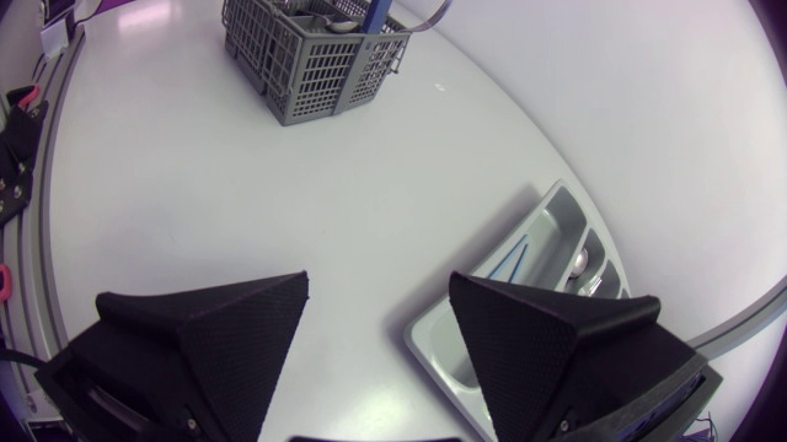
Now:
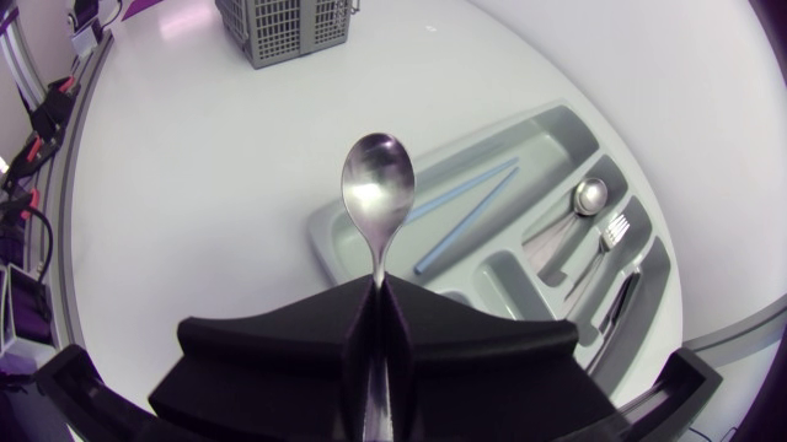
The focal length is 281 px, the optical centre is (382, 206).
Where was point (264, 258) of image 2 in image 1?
[355, 364]
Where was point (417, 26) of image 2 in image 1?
[428, 83]
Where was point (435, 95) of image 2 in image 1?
[461, 173]
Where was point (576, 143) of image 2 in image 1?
[566, 217]
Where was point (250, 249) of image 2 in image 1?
[338, 358]
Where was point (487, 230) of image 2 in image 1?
hidden
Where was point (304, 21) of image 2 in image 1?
[349, 80]
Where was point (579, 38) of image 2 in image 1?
[564, 103]
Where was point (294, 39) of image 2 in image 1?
[332, 98]
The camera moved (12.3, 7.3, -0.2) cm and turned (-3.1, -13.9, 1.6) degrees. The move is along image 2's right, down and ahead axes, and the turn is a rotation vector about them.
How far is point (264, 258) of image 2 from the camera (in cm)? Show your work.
Same point in image 1: (355, 364)
Lens distortion: too large to triangulate
Depth ≈ 20.4 cm
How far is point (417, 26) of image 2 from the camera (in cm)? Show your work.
Same point in image 1: (428, 83)
Lens distortion: too large to triangulate
Depth ≈ 42.6 cm
